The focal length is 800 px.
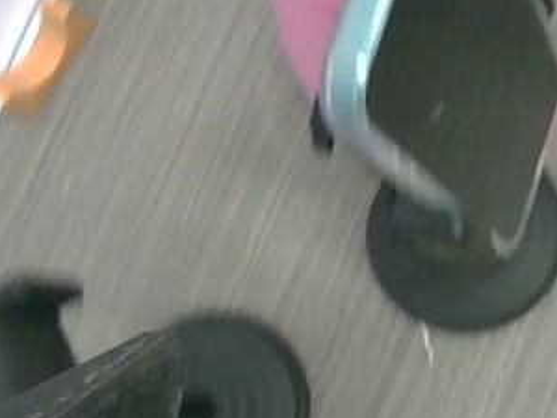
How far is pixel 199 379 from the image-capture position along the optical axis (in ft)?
1.54

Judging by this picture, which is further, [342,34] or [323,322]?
[323,322]

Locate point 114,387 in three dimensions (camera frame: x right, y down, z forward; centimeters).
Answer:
(-2.4, 2.6, 12.3)

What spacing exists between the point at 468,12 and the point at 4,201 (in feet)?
1.41

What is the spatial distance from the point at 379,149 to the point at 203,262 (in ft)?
1.08

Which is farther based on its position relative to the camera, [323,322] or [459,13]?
[323,322]

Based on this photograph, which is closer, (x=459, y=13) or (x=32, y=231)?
(x=459, y=13)

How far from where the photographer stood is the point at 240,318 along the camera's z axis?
474mm

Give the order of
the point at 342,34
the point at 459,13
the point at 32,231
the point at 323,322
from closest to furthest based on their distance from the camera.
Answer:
1. the point at 342,34
2. the point at 459,13
3. the point at 323,322
4. the point at 32,231

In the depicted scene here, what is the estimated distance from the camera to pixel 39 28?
1.870ft

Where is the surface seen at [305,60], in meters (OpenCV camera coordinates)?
(0.015, -0.074, 0.412)

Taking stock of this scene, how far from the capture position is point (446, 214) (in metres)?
0.23

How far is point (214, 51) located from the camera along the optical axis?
53.3cm

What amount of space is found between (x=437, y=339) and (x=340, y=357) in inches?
2.26

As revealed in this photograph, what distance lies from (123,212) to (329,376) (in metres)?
0.17

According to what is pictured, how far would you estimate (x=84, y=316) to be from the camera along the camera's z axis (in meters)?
0.53

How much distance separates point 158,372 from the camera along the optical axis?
14.3 centimetres

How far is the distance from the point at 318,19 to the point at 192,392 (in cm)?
22.6

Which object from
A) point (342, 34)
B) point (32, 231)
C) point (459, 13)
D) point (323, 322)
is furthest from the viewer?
point (32, 231)

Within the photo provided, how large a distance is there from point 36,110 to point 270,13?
6.73 inches

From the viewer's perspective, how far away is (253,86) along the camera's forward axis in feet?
1.70

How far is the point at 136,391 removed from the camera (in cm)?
13.2

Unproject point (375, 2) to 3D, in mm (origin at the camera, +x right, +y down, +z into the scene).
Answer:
(21, -43, 169)
